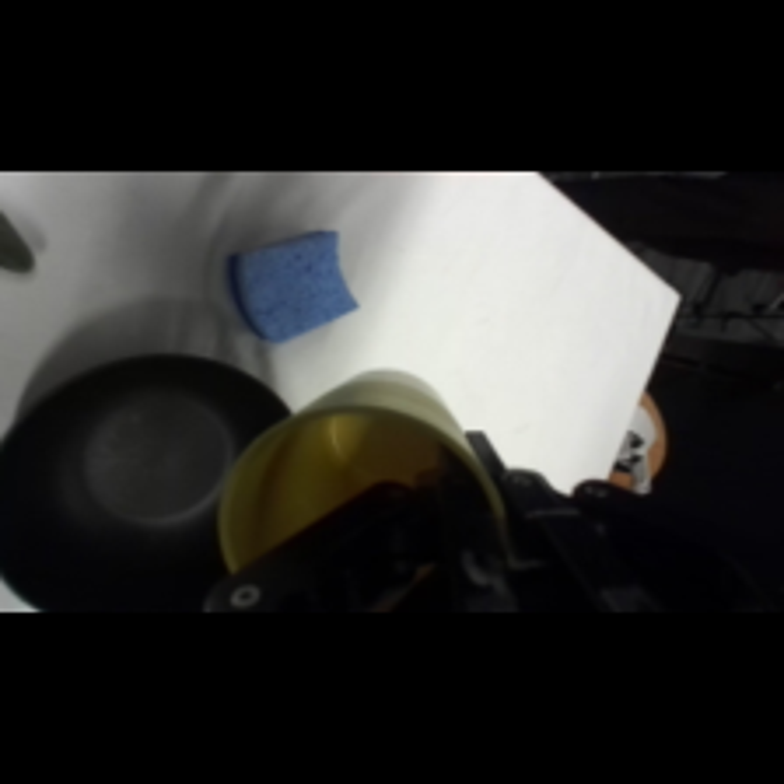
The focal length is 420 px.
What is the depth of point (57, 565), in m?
0.256
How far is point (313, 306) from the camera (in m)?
0.287
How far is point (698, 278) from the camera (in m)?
1.729
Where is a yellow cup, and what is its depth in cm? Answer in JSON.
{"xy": [372, 428], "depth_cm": 18.5}
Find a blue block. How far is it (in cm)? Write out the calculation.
Location: (288, 288)
Endpoints: (238, 305), (342, 274)
Size in pixels = √((342 − 238)² + (305 − 274)²) = 109 px
Actual size ≈ 7.2 cm
Depth = focal length × actual size ÷ size in pixels = 420 × 7.2 ÷ 109 = 27.7 cm
